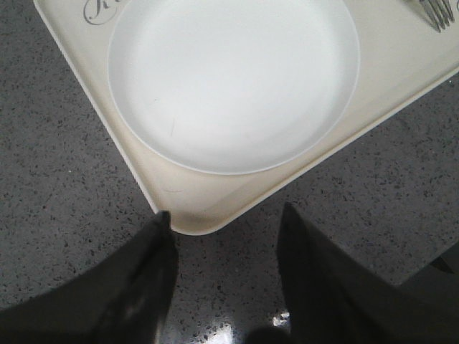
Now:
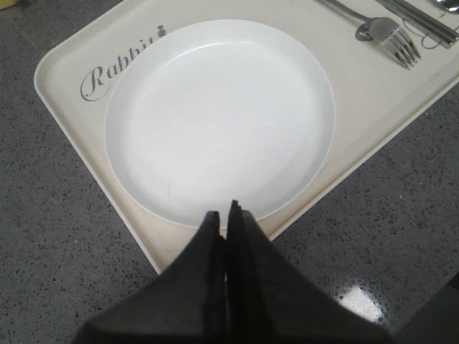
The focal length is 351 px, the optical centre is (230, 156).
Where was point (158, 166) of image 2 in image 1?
[162, 104]
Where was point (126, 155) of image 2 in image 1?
[129, 88]
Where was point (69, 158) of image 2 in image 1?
[66, 83]
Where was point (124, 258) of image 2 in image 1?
[119, 193]
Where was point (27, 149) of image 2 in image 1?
[22, 69]
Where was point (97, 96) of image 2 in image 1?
[101, 20]
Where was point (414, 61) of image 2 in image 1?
[446, 24]
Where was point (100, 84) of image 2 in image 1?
[105, 7]
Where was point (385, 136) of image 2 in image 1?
[404, 99]
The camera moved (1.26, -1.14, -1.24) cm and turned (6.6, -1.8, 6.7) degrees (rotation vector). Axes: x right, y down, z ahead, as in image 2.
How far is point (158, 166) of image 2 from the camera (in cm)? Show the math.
Match in image 1: (162, 104)
Lens distortion: small
With the camera's turn undone = (162, 104) rotated by (-6.6, 1.8, -6.7) degrees = (171, 152)
Parallax in y = 152 - 166 = -14 px
Pixels from centre = 152 - 156 = -4 px
Depth = (focal length * move down - pixels from centre * move ahead) / parallax = (351 * (-1.14) - (-4) * (-1.24)) / (-14) = (-400.14 - 4.96) / (-14) = -405.1 / (-14) = 28.9 cm
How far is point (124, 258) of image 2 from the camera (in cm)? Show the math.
Match in image 1: (119, 193)
Lens distortion: small
With the camera's turn undone = (119, 193) rotated by (-6.6, 1.8, -6.7) degrees = (136, 246)
Parallax in x = 136 - 124 = 12 px
Pixels from centre = 136 - 230 = -94 px
Depth = (focal length * move right - pixels from centre * move ahead) / parallax = (351 * 1.26 - (-94) * (-1.24)) / 12 = (442.26 - 116.56) / 12 = 325.7 / 12 = 27.1 cm
